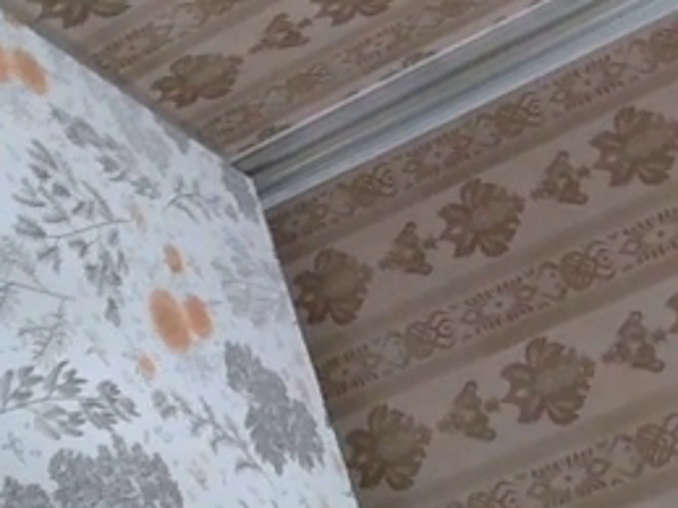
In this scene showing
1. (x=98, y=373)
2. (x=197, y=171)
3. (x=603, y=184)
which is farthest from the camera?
(x=603, y=184)

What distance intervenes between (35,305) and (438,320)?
407 millimetres

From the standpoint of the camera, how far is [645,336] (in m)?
0.750

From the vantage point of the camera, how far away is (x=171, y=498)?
51.0 centimetres

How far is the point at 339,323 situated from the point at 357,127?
0.165 metres

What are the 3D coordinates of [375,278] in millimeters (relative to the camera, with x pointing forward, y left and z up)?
(842, -30, -20)

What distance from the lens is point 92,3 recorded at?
0.646 meters

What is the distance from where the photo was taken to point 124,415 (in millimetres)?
502

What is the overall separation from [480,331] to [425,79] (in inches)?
8.31

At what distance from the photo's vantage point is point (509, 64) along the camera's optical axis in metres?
0.827

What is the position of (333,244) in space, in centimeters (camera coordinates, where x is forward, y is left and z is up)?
(86.4, 0.4, 0.8)

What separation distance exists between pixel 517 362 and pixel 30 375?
1.420 ft

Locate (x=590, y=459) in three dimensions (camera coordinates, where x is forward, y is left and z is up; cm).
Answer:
(74.3, -18.3, -15.0)

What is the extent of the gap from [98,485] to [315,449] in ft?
0.913

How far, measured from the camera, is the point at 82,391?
47.8cm

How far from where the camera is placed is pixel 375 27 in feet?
2.525

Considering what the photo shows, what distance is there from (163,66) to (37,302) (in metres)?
0.299

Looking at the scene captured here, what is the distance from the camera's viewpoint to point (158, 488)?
50.2 cm

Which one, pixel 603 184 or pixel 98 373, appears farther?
pixel 603 184

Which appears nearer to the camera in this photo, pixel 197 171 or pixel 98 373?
pixel 98 373

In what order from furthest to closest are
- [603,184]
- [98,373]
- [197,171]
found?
[603,184], [197,171], [98,373]

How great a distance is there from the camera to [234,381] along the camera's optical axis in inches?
25.14
